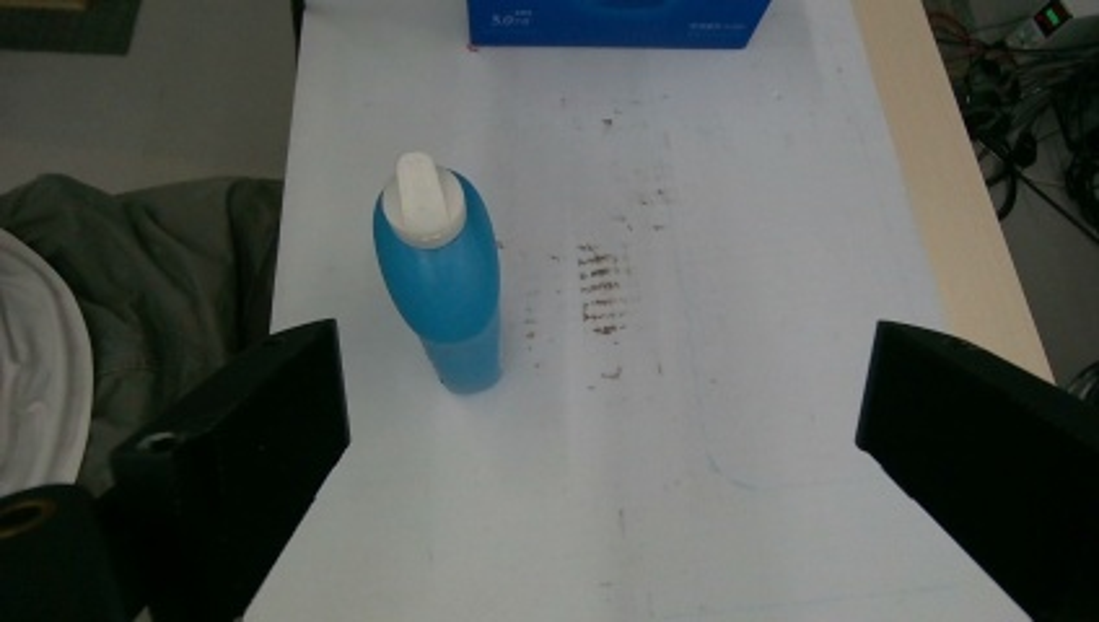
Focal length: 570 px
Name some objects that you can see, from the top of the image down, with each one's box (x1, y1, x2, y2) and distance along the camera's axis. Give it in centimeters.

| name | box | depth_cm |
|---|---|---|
| black cable | [977, 137, 1019, 220] | 126.5 |
| black cable | [1065, 150, 1099, 228] | 125.9 |
| blue bottle | [373, 153, 503, 394] | 23.1 |
| white round object | [381, 153, 467, 249] | 22.4 |
| dark green cloth | [0, 176, 283, 495] | 51.0 |
| white round object | [0, 228, 93, 495] | 43.6 |
| black cable | [1065, 363, 1099, 407] | 72.4 |

